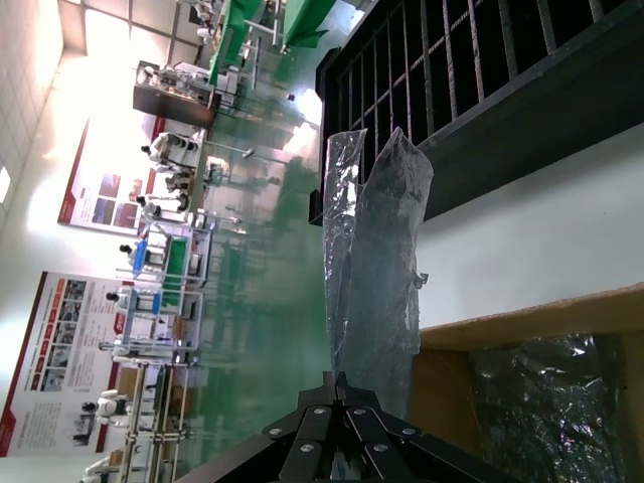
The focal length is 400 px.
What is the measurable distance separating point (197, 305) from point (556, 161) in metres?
6.341

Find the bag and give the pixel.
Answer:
(372, 263)

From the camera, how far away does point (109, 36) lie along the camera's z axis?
6893 millimetres

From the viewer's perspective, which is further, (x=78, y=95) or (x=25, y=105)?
(x=78, y=95)

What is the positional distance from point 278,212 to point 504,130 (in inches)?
139.65

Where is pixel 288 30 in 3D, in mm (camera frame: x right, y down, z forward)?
(-135, -909, 1707)

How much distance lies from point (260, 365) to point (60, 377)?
14.521ft

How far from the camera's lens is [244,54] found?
5.927 meters

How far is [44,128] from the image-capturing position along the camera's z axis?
21.798 ft

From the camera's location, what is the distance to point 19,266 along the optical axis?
618.3 cm

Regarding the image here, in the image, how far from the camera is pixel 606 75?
1.085 ft

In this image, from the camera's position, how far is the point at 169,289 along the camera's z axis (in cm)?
617.3

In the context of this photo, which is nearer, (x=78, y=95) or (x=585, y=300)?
(x=585, y=300)

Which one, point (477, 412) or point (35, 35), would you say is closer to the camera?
point (477, 412)

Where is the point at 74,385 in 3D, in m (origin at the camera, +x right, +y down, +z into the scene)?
(-3.866, 2.313, 6.179)

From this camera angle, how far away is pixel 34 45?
597.3 centimetres

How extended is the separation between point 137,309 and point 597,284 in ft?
21.925

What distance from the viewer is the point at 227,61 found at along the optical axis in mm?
5437
